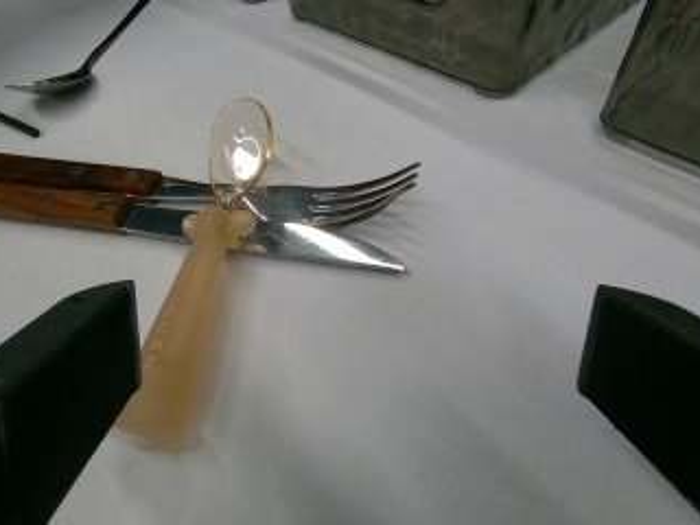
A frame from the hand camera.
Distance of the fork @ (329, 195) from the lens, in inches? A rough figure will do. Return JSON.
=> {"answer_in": 7}
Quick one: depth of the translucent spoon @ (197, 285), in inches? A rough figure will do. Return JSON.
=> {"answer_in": 6}
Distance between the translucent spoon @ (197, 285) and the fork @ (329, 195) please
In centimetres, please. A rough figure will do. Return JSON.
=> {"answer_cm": 6}
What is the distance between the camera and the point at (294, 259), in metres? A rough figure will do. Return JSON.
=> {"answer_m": 0.17}
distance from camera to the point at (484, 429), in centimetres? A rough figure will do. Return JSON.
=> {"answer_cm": 13}
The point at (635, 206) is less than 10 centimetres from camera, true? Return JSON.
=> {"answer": false}
